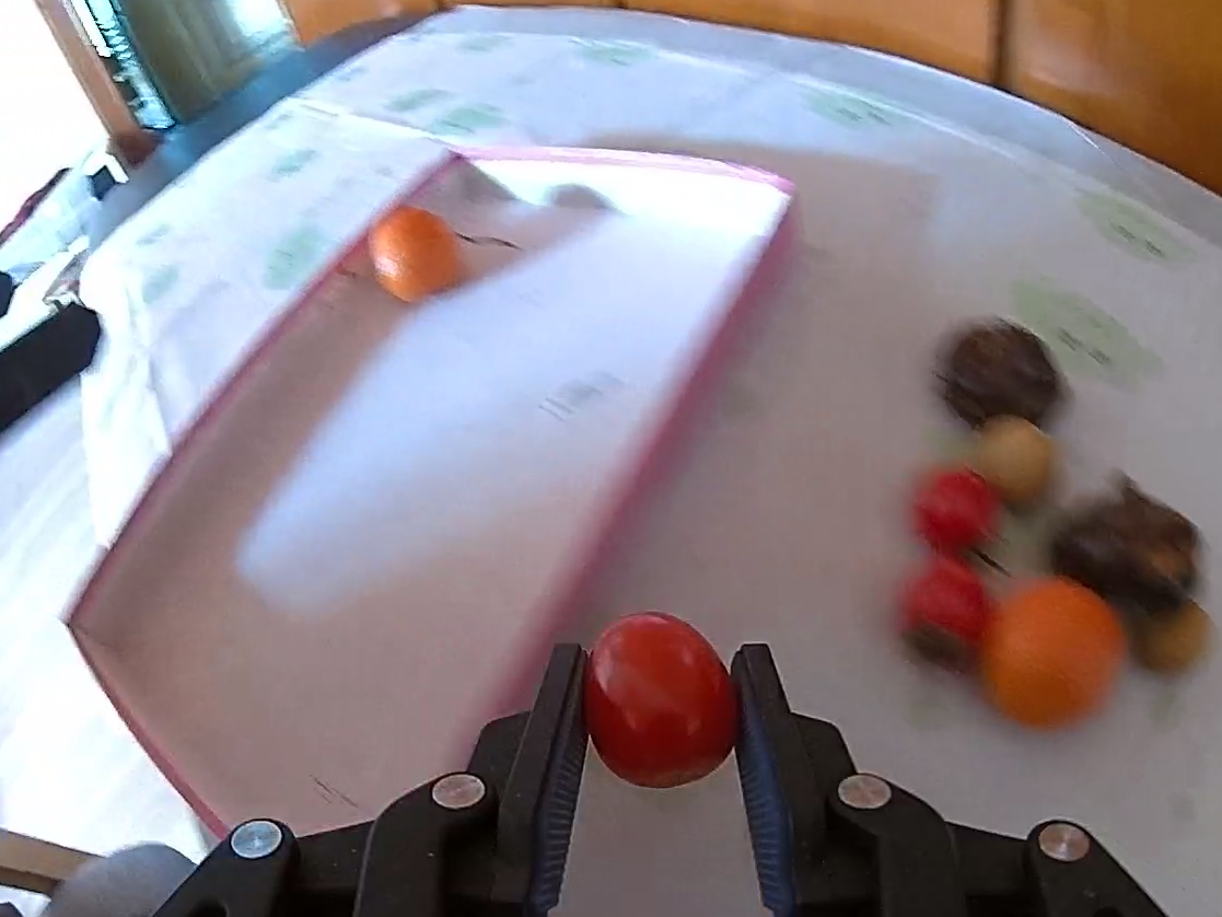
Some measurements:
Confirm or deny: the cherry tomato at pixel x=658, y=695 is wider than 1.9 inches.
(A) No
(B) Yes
A

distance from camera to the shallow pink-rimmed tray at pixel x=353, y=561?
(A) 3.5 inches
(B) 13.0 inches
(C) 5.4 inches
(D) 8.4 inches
D

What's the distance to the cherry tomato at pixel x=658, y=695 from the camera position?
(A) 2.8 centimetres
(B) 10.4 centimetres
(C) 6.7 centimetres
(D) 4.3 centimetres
B

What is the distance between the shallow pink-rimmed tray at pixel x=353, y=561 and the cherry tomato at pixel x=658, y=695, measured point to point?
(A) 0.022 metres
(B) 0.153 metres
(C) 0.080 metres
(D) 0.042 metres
B

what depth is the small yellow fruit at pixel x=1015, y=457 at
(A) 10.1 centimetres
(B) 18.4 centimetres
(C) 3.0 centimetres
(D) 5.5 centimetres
B

